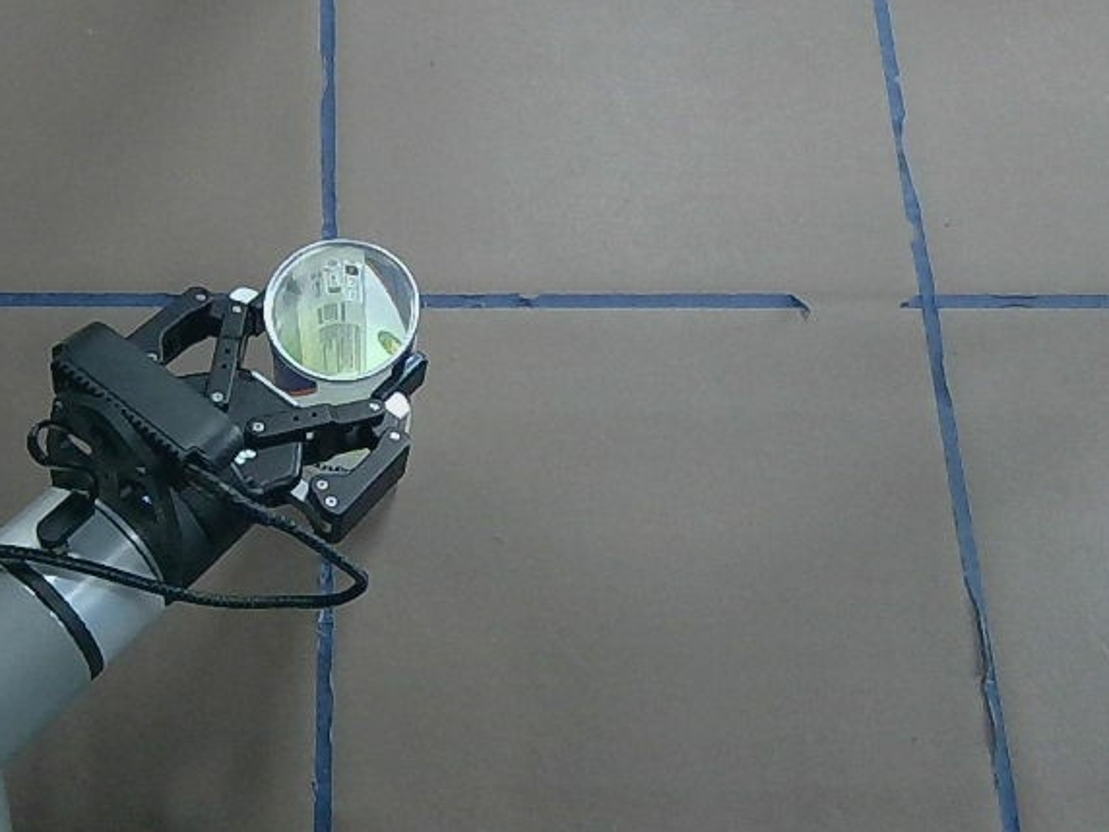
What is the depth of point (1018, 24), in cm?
97.9
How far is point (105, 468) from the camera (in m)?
0.562
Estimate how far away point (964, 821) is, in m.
0.785
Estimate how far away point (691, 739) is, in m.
0.795
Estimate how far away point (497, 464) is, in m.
0.856
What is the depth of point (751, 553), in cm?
83.9
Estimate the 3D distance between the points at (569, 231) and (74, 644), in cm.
49.8
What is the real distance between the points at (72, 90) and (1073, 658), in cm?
74.8
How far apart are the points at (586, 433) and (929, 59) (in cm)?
39.5
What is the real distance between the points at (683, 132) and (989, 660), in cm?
40.2
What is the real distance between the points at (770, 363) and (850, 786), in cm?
27.1
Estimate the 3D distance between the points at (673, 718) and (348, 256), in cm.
33.8
